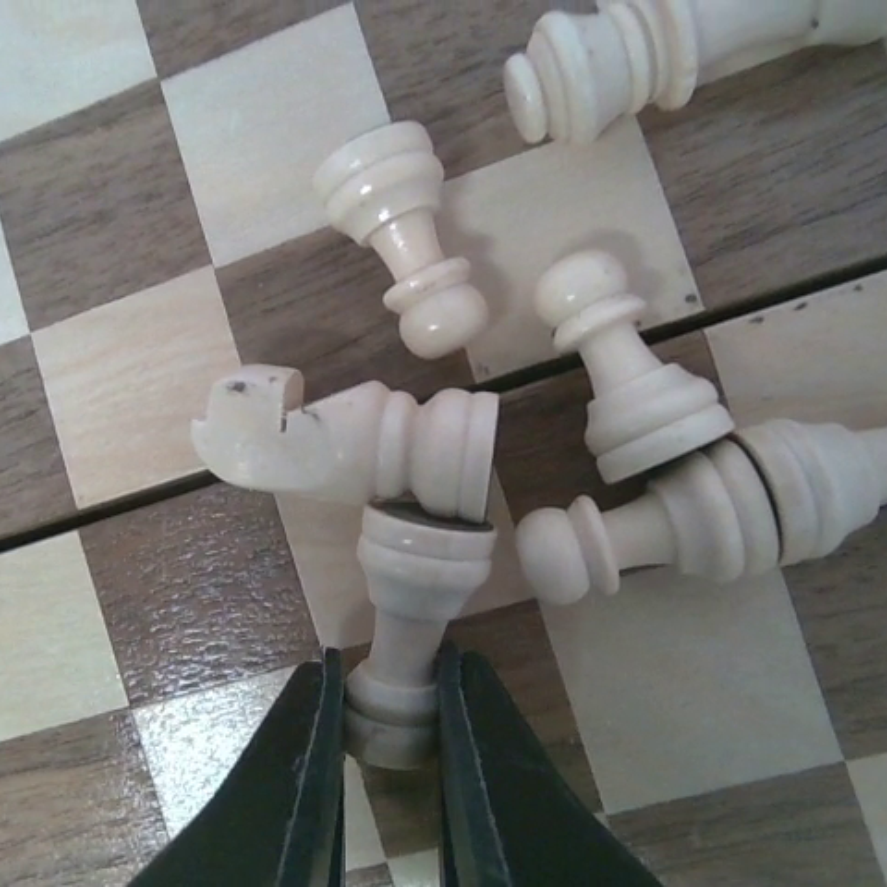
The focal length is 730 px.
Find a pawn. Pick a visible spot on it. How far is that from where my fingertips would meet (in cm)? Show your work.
Where the fingertips would meet: pixel (388, 697), depth: about 9.6 cm
Pawn: pixel (377, 185), depth: about 8.7 cm
Ahead = object depth - fingertip depth = 8.7 - 9.6 = -0.9 cm
Right of the fingertips: about -0.2 cm
Down from the fingertips: about -6.5 cm
Straight-line distance = sqrt(ahead^2 + right^2 + down^2) = sqrt((-0.9)^2 + (-0.2)^2 + (-6.5)^2) = 6.6 cm
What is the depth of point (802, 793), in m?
0.091
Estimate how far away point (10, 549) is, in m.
0.111
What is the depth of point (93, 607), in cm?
10.7
